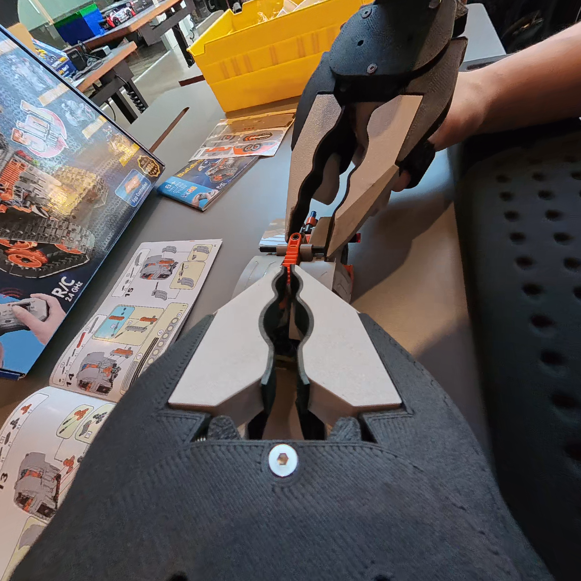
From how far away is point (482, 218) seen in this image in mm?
188

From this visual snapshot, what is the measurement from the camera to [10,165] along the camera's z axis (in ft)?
0.798

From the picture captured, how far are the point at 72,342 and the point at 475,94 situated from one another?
422 millimetres

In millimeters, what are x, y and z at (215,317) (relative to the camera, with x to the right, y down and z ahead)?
(-29, 11, 94)

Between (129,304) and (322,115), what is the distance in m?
0.261

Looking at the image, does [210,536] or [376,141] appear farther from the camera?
[376,141]

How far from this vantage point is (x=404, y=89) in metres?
0.143

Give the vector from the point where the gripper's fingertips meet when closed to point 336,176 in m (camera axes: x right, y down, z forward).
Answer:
(0.038, -0.079, 0.048)

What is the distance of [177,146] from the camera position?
46.8cm

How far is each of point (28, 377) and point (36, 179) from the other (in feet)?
0.678

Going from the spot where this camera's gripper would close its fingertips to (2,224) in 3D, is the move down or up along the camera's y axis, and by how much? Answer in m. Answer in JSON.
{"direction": "up", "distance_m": 0.048}

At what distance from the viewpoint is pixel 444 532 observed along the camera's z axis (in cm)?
4.1

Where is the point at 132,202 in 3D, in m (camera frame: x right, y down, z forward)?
(-0.212, -0.118, 0.327)

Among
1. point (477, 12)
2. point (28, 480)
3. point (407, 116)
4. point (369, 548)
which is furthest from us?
point (477, 12)

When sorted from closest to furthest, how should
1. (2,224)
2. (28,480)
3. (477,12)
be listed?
(28,480), (2,224), (477,12)

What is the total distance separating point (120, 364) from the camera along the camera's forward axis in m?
0.219

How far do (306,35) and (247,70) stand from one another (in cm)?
11.1

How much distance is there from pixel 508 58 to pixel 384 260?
0.182 metres

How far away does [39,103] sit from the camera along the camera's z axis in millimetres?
270

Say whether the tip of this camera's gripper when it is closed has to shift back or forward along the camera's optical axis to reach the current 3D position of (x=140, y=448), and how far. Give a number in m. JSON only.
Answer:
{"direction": "back", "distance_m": 0.097}

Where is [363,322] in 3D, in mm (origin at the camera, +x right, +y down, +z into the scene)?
(27, 12, 91)

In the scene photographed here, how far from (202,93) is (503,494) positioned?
818 mm

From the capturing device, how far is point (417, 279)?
19.6 cm

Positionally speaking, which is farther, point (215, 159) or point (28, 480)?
point (215, 159)

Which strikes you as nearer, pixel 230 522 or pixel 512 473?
pixel 230 522

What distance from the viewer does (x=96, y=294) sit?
295 millimetres

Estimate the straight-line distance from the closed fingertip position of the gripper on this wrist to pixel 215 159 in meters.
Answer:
0.332
